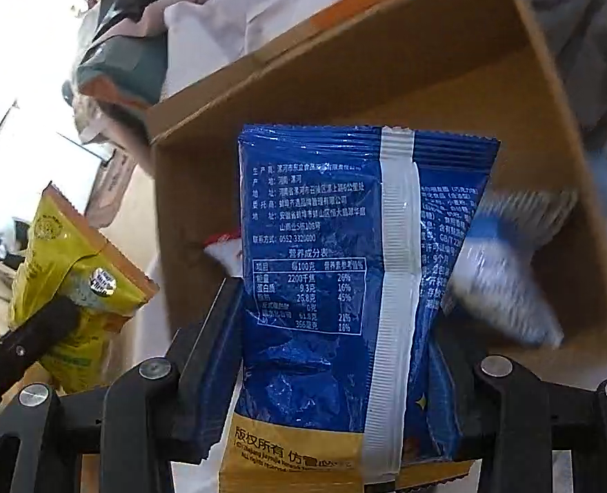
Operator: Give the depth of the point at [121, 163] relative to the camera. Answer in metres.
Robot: Approximately 2.479m
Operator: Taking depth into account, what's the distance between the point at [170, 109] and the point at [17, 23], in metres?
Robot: Approximately 3.049m
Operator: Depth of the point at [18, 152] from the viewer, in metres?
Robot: Approximately 2.212m
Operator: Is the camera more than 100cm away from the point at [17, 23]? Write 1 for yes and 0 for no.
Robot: 1
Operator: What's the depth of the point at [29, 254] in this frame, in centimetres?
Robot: Approximately 19.2cm
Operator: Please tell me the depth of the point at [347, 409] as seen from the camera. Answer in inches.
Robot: Approximately 3.9in
